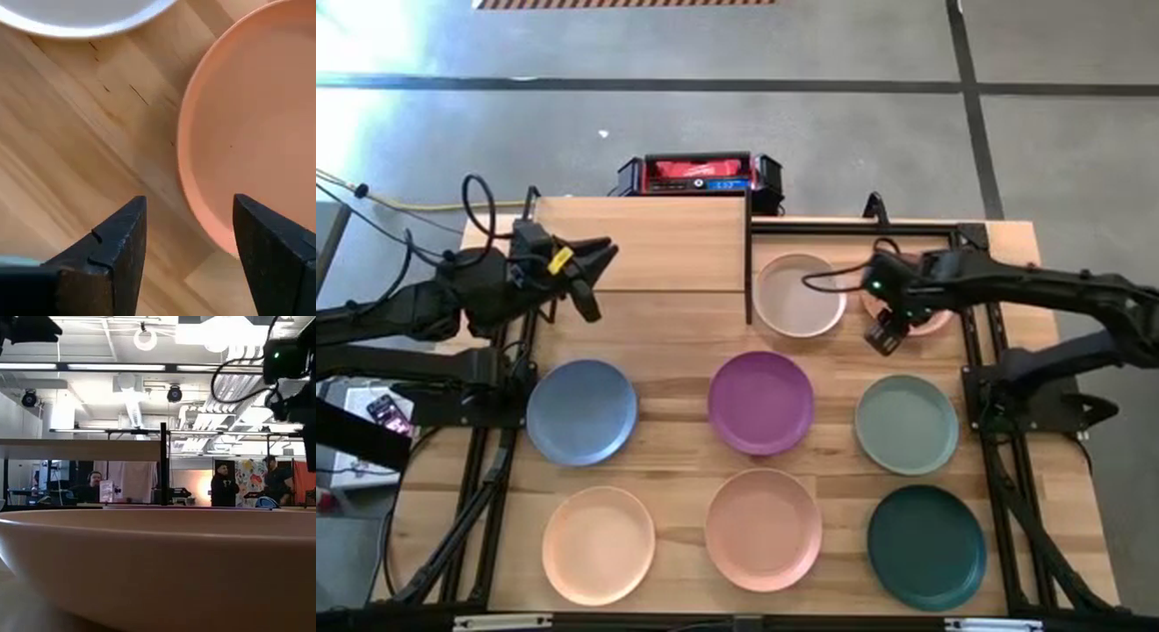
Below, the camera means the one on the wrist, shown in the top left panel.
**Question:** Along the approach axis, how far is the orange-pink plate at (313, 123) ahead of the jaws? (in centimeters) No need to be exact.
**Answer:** 11 cm more.

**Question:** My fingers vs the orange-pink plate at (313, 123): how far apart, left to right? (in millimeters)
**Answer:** 100 mm right, more or less.

